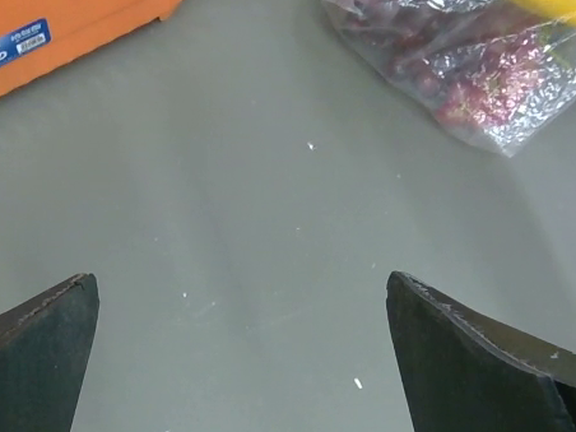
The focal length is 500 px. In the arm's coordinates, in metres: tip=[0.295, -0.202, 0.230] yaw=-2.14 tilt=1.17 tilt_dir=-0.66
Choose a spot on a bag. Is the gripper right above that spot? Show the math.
Bag: pixel (495, 47)
Going straight down, the gripper lands at: (182, 333)
Gap right in the picture ≈ 0.228 m
Gap up in the picture ≈ 0.212 m
Picture right, in the arm's axes = (cos(yaw), sin(yaw)) = (cos(-2.14), sin(-2.14)) = (-0.539, -0.842)
Picture up, in the arm's axes = (-sin(yaw), cos(yaw)) = (0.842, -0.539)
Move = gap right × picture right + gap up × picture up = 0.228 × (-0.539, -0.842) + 0.212 × (0.842, -0.539) = (0.056, -0.306) m
Target = tip + move = (0.295, -0.202) + (0.056, -0.306) = (0.351, -0.508) m
Distance to move = √(0.056² + (-0.306)²) = 0.311 m
Lined up (within 0.02 m)? 0.311 ≥ 0.02, so no
